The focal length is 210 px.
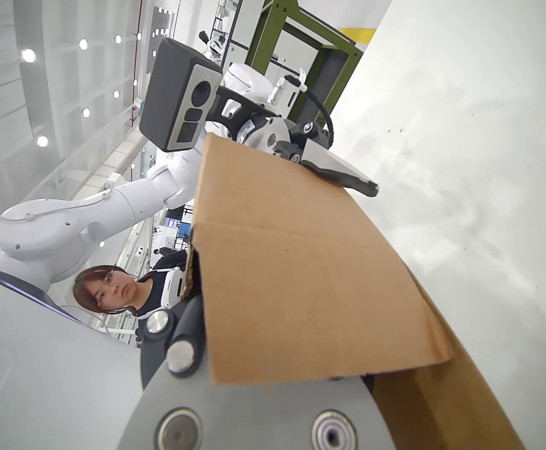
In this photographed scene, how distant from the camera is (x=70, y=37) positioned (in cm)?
304.0

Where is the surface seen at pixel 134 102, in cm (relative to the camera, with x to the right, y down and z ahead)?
(-326.2, -277.2, 496.6)

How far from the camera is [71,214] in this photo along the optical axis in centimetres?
33.1

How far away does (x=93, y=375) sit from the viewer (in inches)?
8.97

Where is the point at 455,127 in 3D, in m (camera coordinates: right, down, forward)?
(0.232, -0.104, 0.229)

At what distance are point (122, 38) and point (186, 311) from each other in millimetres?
6260

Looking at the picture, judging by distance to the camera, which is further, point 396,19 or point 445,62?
point 396,19

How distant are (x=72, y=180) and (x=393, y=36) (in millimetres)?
5250

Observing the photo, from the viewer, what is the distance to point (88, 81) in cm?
366.4

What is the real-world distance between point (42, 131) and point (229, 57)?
4011mm

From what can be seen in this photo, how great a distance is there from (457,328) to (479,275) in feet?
0.196

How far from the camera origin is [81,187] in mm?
3901

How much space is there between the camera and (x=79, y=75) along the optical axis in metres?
3.460

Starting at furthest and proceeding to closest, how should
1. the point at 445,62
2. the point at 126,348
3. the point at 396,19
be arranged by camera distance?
the point at 396,19
the point at 126,348
the point at 445,62

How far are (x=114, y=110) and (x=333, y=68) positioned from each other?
5511mm

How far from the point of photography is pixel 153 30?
4444mm

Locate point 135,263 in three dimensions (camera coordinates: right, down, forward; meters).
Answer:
(-2.635, 1.018, 4.061)

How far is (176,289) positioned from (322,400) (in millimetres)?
795

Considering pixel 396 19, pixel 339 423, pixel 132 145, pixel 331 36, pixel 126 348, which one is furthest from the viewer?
pixel 132 145

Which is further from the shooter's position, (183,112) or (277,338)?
(183,112)

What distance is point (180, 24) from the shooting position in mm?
4263

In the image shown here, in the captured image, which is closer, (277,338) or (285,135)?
(277,338)

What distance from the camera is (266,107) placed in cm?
21.6
